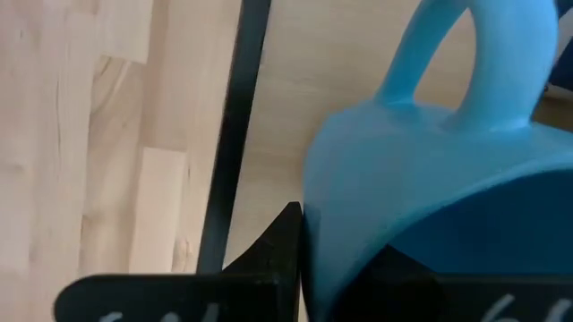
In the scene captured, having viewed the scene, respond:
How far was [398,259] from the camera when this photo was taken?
6.4 cm

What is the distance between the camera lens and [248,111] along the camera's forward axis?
4.90 inches

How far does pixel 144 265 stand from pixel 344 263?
0.995 ft

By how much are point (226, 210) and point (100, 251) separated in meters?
0.25

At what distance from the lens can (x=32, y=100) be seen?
268 millimetres

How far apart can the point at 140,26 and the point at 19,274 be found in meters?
0.28

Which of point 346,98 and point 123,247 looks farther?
point 123,247

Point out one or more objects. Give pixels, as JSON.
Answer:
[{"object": "handle", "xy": [512, 63]}]

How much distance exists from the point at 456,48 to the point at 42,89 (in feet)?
1.11

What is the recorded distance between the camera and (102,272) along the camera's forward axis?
0.30 metres

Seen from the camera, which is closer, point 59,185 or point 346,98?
point 346,98

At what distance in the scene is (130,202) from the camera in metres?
0.30

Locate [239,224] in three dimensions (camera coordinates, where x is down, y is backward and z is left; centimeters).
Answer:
(3.4, -16.2, 2.5)

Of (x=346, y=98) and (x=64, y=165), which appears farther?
(x=64, y=165)

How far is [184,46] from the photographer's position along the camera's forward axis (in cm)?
27.9

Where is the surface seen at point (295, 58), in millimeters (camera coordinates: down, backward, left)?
(-55, -150, -5)

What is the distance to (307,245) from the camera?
85 mm

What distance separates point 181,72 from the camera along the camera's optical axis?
28.2 cm
